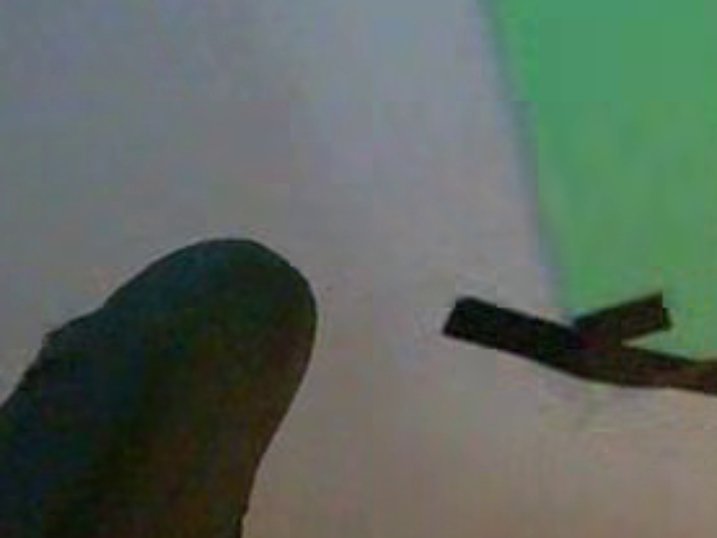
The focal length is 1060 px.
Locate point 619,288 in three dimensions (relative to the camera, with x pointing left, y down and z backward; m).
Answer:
(-0.086, 0.007, -0.342)

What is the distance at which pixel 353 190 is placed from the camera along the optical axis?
31.1cm

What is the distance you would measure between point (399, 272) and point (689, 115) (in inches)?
3.98

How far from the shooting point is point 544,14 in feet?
0.925

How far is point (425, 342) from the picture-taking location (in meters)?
0.348

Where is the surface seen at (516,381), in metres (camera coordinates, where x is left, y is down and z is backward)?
(-0.055, 0.039, -0.363)

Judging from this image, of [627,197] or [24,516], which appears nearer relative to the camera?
[24,516]

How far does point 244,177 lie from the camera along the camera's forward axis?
0.306 m

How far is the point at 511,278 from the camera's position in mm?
336

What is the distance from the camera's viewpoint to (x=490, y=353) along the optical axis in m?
0.354

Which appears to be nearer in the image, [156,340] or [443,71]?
[156,340]

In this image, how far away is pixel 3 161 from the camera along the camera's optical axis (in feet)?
0.979

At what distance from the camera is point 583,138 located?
0.307m

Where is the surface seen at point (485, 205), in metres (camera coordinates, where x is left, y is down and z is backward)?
(-0.039, -0.019, -0.318)

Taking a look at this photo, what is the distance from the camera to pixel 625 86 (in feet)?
0.975

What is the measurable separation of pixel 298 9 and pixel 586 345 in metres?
0.153

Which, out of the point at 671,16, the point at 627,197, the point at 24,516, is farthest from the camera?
the point at 627,197

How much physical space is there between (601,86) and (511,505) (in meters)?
0.177

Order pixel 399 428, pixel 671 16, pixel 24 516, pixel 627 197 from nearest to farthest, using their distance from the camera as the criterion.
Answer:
pixel 24 516
pixel 671 16
pixel 627 197
pixel 399 428

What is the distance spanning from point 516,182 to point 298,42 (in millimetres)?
77

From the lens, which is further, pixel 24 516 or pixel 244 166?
pixel 244 166

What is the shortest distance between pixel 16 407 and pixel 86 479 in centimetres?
1.1
